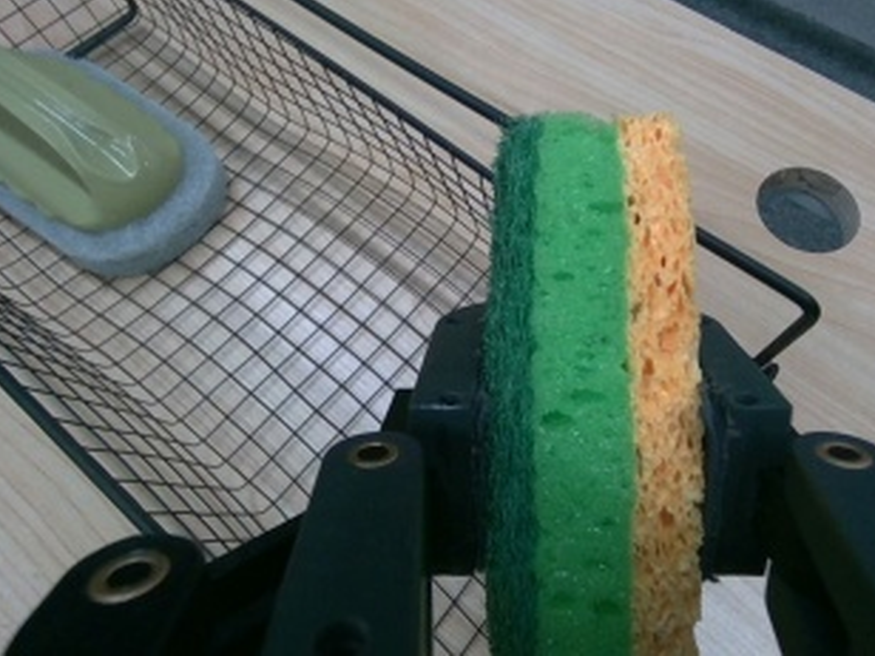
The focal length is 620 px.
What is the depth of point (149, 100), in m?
0.289
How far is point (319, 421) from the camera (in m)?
0.246
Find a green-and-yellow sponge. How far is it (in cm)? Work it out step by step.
Position in the image: (592, 387)
Edge pixels: (487, 383), (700, 383)
Span in the image = 700 - 487 = 213 px
True span ~ 2.7 cm
Distance = focal length * true span / span in the image = 620 * 2.7 / 213 = 7.9 cm
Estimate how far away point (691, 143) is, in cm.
30.8
